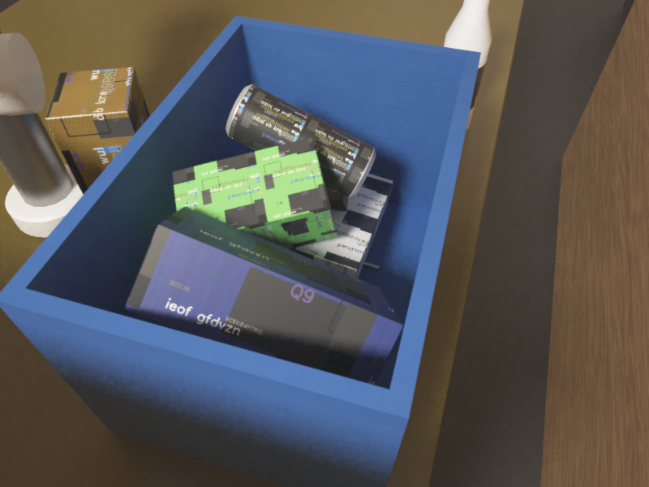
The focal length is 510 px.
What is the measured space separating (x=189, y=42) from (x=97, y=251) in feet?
2.207

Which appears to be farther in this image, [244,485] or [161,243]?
[244,485]

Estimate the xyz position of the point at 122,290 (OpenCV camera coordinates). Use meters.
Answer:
(-0.170, 0.040, 0.433)

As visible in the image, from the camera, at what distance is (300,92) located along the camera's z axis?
0.586 metres

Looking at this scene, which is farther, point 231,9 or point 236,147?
point 231,9

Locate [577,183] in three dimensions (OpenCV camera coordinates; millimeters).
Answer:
(807, -190, 1642)

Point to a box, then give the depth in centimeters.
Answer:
(262, 298), 33.9 centimeters

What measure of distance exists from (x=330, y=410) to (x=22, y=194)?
0.511 metres

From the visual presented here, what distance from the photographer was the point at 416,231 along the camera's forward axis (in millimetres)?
642

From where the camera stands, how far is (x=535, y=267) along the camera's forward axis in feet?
5.406

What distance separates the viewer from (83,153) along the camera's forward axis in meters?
0.474

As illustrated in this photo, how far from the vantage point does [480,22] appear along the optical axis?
649 millimetres

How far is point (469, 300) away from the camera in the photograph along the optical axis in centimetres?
156.7

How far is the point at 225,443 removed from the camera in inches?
16.02

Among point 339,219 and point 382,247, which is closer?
point 339,219

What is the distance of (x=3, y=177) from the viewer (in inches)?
28.00

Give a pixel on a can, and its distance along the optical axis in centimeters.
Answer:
(291, 124), 45.6 centimeters

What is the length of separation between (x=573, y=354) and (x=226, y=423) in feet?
3.618

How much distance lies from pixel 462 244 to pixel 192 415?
39.0 cm
